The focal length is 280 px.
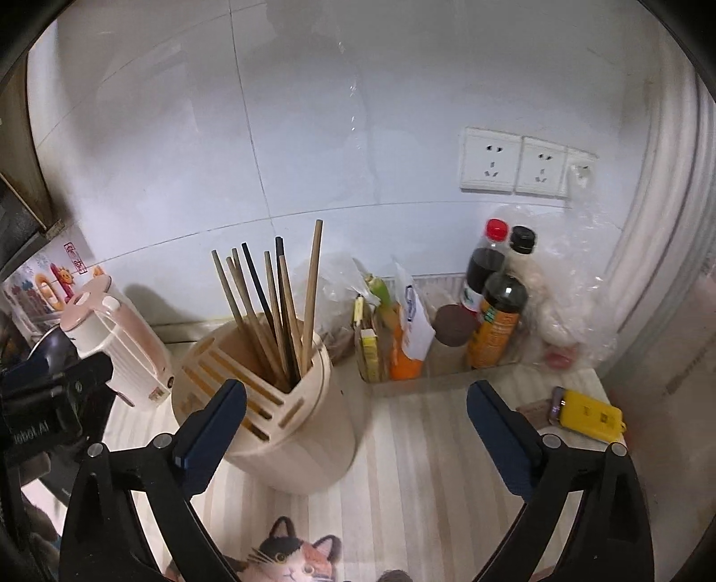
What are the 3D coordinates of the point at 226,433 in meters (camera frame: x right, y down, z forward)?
(-0.050, 0.050, 0.090)

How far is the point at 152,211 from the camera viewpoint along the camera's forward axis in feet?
1.071

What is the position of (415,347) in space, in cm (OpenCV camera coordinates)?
(7.1, 5.2, 31.8)

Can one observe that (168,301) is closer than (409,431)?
No

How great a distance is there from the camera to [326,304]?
424mm

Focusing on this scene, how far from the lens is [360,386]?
0.428 m

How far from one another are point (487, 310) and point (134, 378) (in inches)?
22.30

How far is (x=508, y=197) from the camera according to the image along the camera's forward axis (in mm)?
346

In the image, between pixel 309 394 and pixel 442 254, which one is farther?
pixel 442 254

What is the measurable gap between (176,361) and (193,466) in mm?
529

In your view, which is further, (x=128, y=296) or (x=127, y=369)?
(x=128, y=296)

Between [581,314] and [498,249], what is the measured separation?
0.556 ft

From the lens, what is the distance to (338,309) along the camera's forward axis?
42.0 centimetres

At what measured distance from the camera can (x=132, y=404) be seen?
1.220ft

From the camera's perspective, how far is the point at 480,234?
39.5cm

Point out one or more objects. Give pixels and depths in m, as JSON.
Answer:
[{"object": "chopsticks", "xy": [278, 309], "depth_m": 0.237}, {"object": "cream holder", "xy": [287, 430], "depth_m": 0.179}]

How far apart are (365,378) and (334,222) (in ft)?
0.744

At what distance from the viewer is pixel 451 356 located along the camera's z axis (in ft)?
1.170
